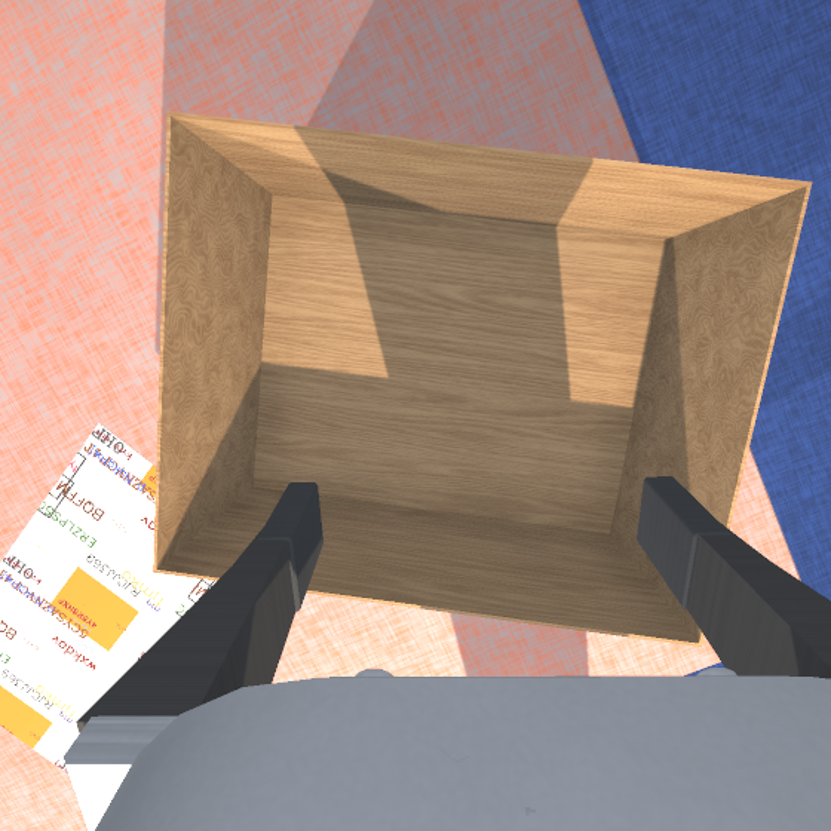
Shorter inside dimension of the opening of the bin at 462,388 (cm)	23cm
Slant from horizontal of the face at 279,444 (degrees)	0 deg
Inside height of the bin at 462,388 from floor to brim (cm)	14cm
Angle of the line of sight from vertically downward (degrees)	10 deg
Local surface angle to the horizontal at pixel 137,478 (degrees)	0 deg
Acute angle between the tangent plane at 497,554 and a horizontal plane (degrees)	90 deg
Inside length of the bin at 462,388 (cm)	29cm
